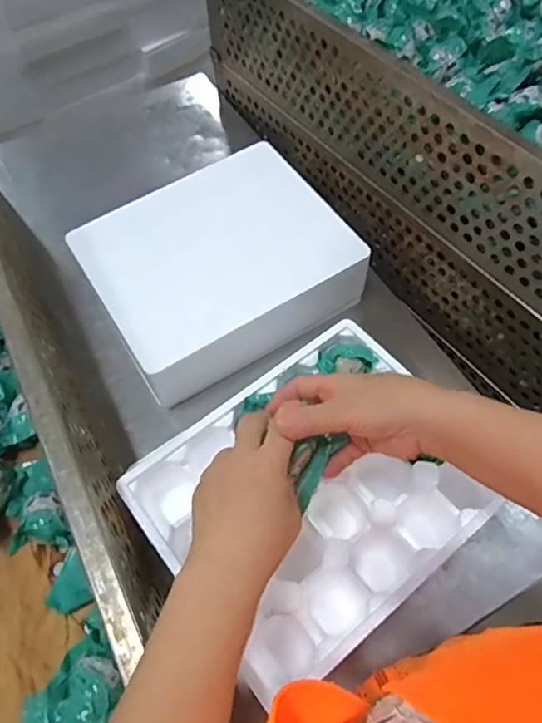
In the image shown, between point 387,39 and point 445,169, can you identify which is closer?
point 445,169

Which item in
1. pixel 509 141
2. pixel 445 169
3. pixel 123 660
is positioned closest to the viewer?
pixel 123 660

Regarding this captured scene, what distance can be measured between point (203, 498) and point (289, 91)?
622mm

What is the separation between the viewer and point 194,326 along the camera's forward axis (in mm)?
595

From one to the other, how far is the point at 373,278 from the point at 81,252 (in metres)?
0.353

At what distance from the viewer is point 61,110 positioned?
4.967 feet

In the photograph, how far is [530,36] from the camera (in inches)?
27.52

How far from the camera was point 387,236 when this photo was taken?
0.751 meters

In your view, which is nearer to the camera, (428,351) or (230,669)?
(230,669)

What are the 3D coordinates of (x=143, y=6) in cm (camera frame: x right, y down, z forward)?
(-33.5, -93.4, 142.6)

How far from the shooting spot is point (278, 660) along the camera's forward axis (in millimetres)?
467

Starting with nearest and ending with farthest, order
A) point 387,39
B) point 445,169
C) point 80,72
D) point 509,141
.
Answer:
point 509,141
point 445,169
point 387,39
point 80,72

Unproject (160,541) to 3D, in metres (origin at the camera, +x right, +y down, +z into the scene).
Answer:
(-0.094, 0.152, 0.459)

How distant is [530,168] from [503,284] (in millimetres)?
148

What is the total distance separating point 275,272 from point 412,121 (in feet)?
0.734

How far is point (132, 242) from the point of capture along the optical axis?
2.081 feet

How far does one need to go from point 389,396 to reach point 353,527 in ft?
0.641

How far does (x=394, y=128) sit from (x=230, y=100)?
38.2 cm

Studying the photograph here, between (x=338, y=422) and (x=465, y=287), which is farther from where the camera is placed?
(x=465, y=287)

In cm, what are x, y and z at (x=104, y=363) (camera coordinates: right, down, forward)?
(-19.6, 0.2, 63.8)

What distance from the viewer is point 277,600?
17.45 inches

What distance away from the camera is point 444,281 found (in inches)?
27.58

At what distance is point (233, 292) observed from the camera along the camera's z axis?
0.621m
